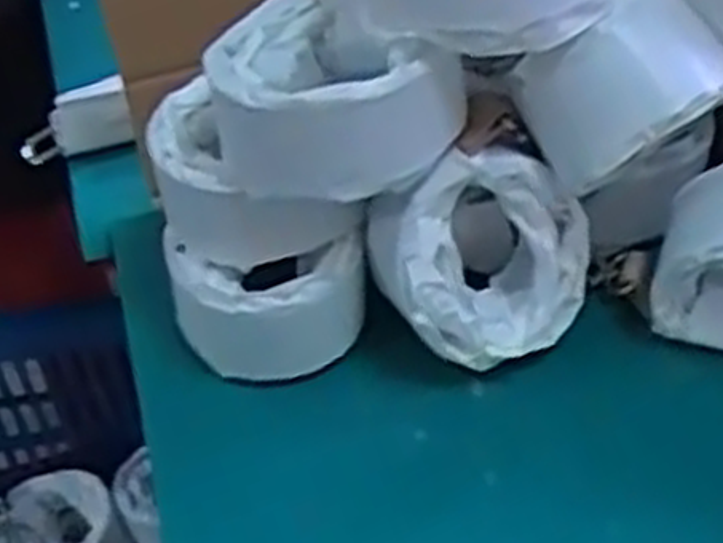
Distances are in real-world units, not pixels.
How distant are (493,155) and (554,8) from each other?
8.1 centimetres

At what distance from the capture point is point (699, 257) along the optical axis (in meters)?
0.507

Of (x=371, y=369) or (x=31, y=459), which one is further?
(x=31, y=459)

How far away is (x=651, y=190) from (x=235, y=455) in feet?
0.784

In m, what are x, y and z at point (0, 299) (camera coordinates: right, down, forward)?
(-0.310, 0.023, 1.087)

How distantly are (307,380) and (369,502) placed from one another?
66 millimetres

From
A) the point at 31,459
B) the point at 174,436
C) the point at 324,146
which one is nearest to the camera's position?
the point at 324,146

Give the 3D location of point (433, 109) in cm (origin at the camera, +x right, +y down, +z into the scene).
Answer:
(2.8, -6.3, 47.0)

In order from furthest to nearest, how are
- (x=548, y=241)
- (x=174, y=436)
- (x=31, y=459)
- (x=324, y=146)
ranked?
(x=31, y=459), (x=174, y=436), (x=548, y=241), (x=324, y=146)

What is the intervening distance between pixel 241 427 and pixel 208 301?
0.102 meters

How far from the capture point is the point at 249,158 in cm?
48.6

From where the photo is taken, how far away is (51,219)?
1.022 meters

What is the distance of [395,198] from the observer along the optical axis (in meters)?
0.508

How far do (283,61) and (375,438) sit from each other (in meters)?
0.175

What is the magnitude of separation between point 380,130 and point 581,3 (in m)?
0.089

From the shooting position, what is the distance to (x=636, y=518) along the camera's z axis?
50.4cm

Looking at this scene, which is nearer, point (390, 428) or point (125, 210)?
point (390, 428)

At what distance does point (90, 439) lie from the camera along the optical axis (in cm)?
117.4

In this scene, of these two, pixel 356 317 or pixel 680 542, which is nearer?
pixel 680 542

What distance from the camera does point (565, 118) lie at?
1.593 ft

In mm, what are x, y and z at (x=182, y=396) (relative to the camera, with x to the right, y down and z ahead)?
(-90, 63, 640)

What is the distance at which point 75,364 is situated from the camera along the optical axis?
42.86 inches

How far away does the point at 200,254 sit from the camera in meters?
0.532
